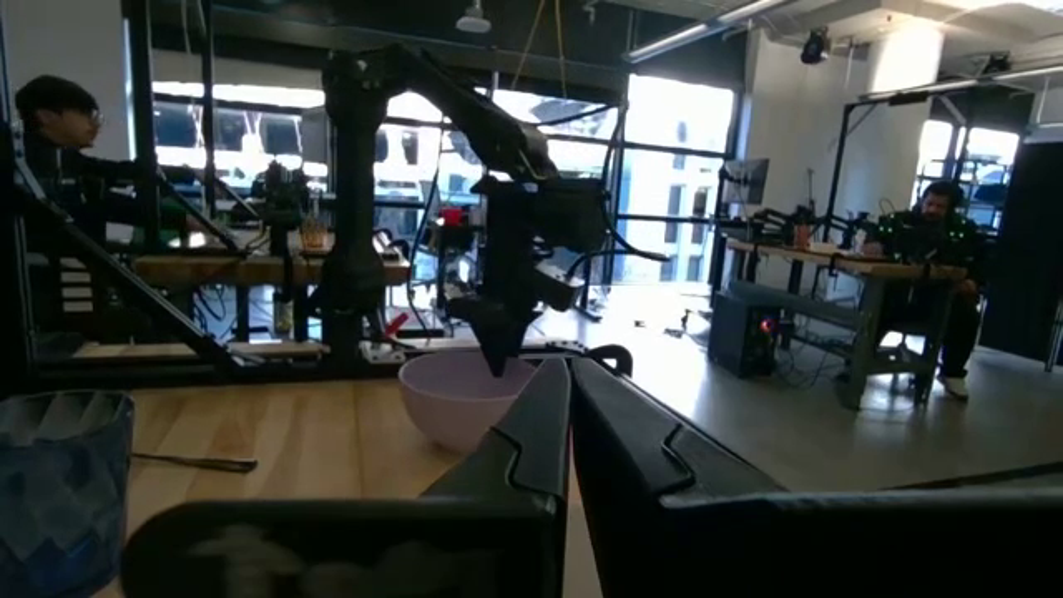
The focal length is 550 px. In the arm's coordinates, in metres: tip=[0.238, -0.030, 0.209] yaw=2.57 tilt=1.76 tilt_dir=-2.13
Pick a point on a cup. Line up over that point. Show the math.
Cup: pixel (60, 482)
Where the gripper would land: below the image
Gap right in the image: about -0.280 m
Gap up in the image: about 0.185 m
Image right, in the arm's axes = (cos(yaw), sin(yaw)) = (cos(2.57), sin(2.57)) = (-0.841, 0.541)
Image up, in the arm's axes = (-sin(yaw), cos(yaw)) = (-0.541, -0.841)
Move = gap right * image right + gap up * image up = -0.280 * (-0.841, 0.541) + 0.185 * (-0.541, -0.841) = (0.135, -0.307) m
Goal = tip + move = (0.238, -0.030) + (0.135, -0.307) = (0.373, -0.337) m
Length of the move = sqrt(0.135^2 + (-0.307)^2) = 0.335 m
Lined up before moving (within 0.02 m)? 0.335 >= 0.02, so no
